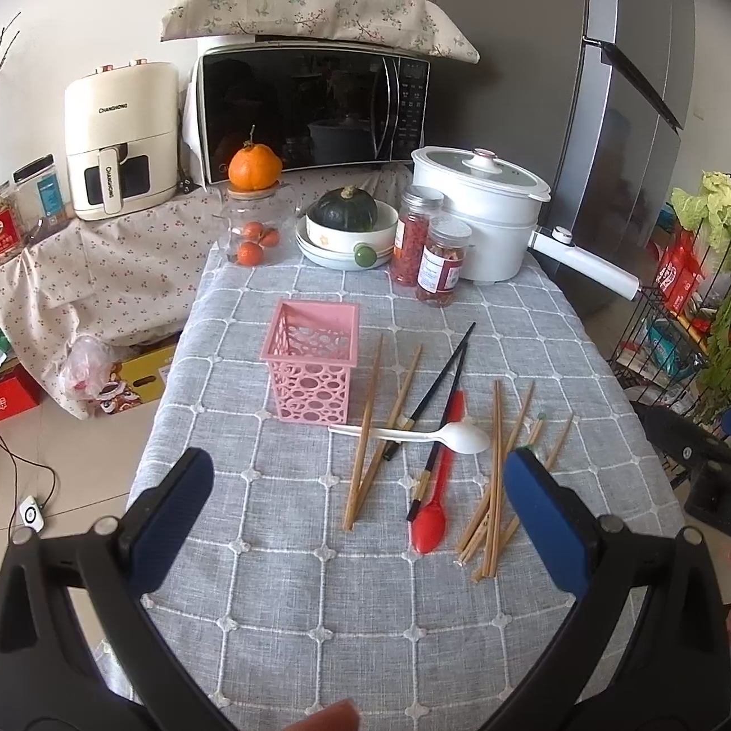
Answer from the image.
From the camera's view, a person staring at the green squash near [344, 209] hears 'look at the white spoon near [460, 437]'. Which way do they turn, left or right?
A: right
B: left
A

Horizontally speaking, is the green squash between the white spoon near [460, 437] and the right edge of the image?
A: no
B: yes
A

Would a depth camera at this viewpoint give the red spoon near [429, 526] a greater depth reading than the green squash?
A: no
B: yes
A

